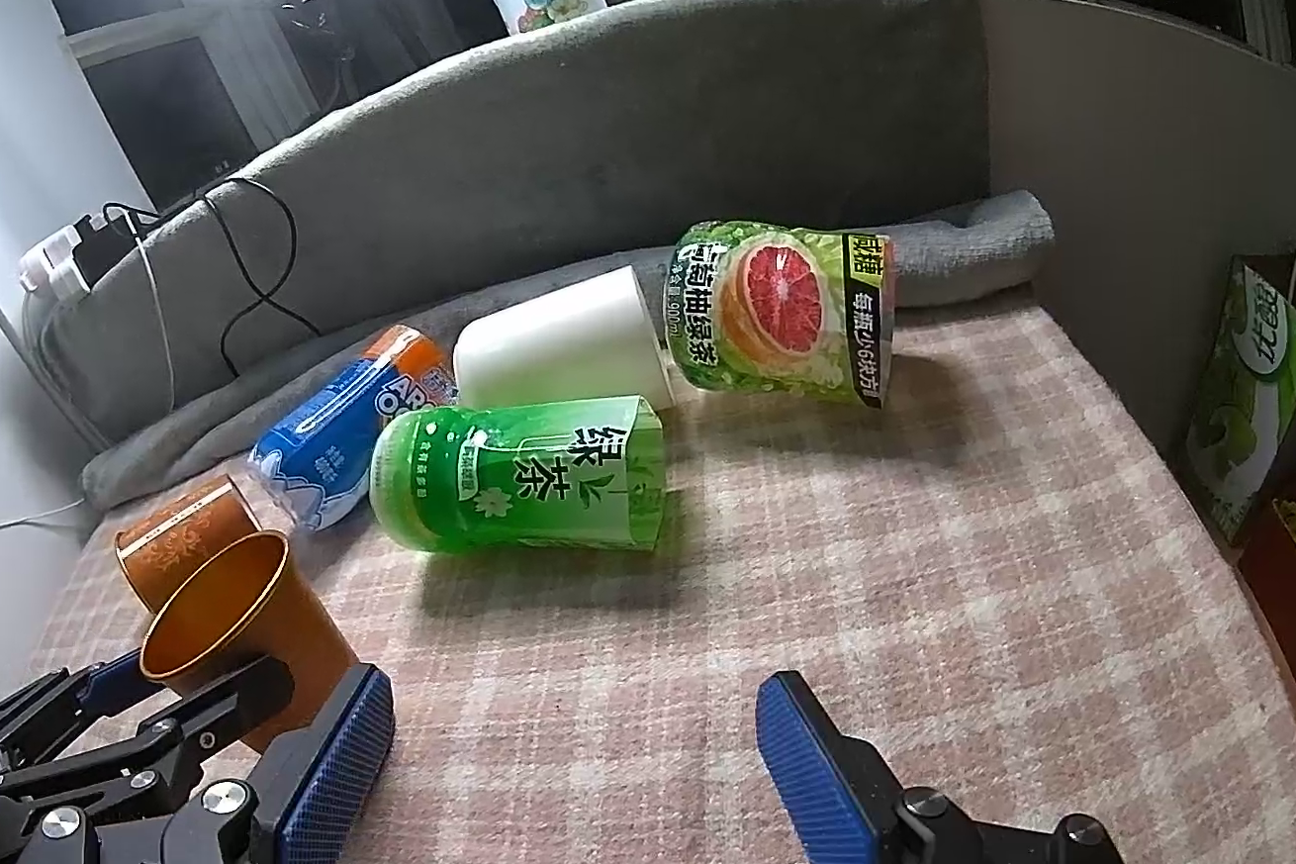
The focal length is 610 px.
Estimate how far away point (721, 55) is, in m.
0.257
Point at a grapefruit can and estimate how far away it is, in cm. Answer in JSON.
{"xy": [765, 306], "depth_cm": 22.8}
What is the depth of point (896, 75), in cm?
24.2
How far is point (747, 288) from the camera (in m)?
0.229
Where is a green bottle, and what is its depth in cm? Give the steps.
Position in the image: (551, 471)
Opposite edges: (516, 407), (518, 544)
Size in pixels = √((518 − 516)² + (544 − 407)²) = 137 px
Actual size ≈ 5.4 cm
Distance from the camera = focal length × actual size / size in pixels = 610 × 5.4 / 137 = 24.0 cm
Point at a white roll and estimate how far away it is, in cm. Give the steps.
Position in the image: (578, 341)
Opposite edges: (458, 386), (656, 335)
Size in pixels = √((656 − 458)² + (386 − 335)²) = 204 px
Actual size ≈ 9.5 cm
Distance from the camera = focal length × actual size / size in pixels = 610 × 9.5 / 204 = 28.4 cm
